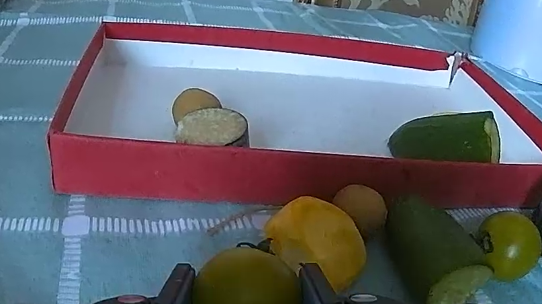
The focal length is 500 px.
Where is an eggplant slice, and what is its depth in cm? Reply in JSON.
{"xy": [212, 127], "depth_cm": 24.2}
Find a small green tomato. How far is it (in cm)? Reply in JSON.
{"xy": [510, 243], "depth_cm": 20.7}
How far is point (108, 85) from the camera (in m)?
0.345
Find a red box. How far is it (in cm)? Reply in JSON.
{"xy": [285, 174], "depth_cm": 23.8}
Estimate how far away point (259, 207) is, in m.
0.249
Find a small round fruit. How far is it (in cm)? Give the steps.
Position in the image: (361, 203)
Edges: (345, 186), (382, 228)
Apparent size = √((382 - 345)² + (228 - 186)²) = 56 px
True size ≈ 2.7 cm
Distance = focal length · true size / apparent size = 500 · 2.7 / 56 = 24.1 cm
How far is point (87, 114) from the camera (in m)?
0.297
